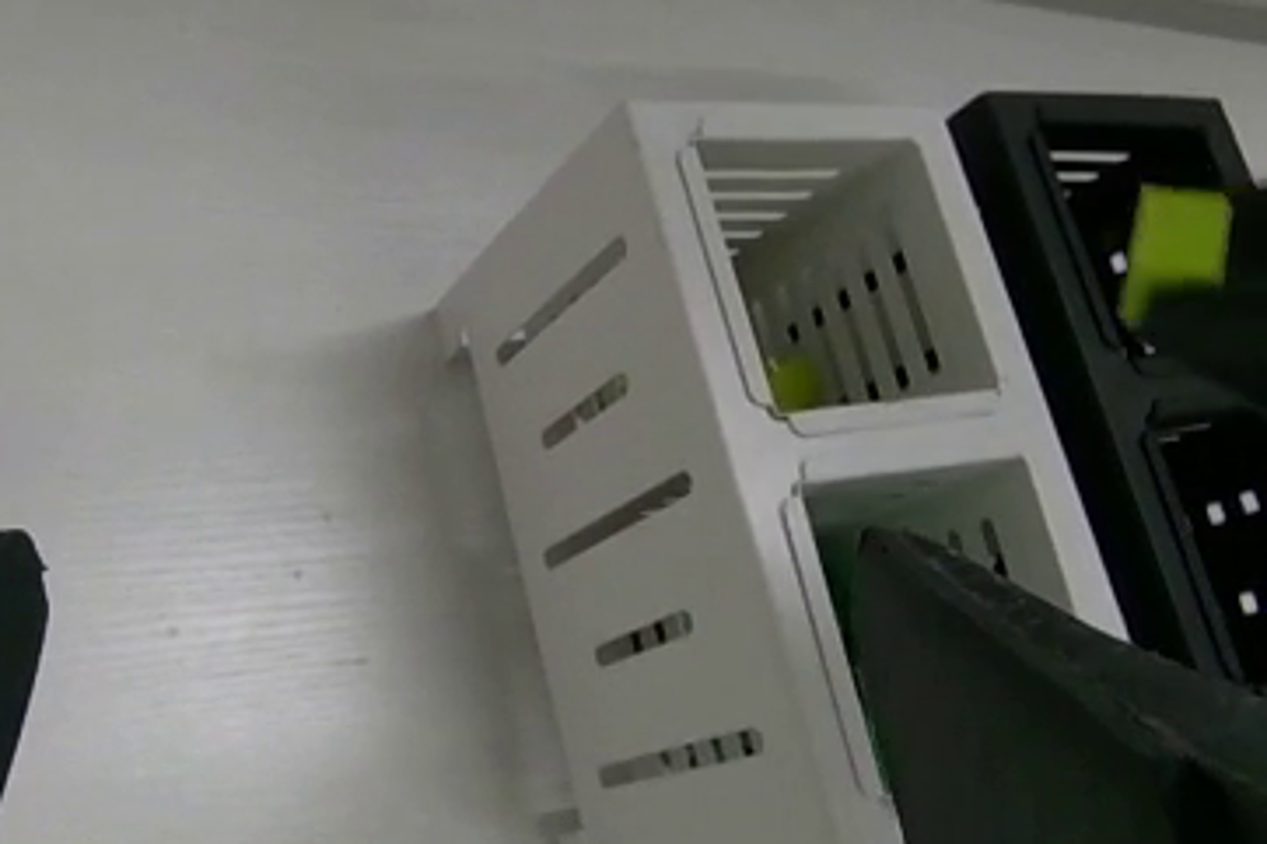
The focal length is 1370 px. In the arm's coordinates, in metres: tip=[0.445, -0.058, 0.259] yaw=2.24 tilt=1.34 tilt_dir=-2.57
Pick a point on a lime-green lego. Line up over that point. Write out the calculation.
Lime-green lego: at (1177, 239)
Spot straight below the gripper: (104, 835)
Gap right in the picture ≈ 0.125 m
Gap up in the picture ≈ 0.068 m
Picture right, in the arm's axes = (cos(yaw), sin(yaw)) = (cos(2.24), sin(2.24)) = (-0.620, 0.784)
Picture up, in the arm's axes = (-sin(yaw), cos(yaw)) = (-0.784, -0.620)
Move = gap right × picture right + gap up × picture up = 0.125 × (-0.620, 0.784) + 0.068 × (-0.784, -0.620) = (-0.131, 0.056) m
New position = tip + move = (0.445, -0.058) + (-0.131, 0.056) = (0.314, -0.002) m
Distance to move = √((-0.131)² + 0.056²) = 0.142 m
Lined up to begin with (within 0.02 m)? 0.142 ≥ 0.02, so no
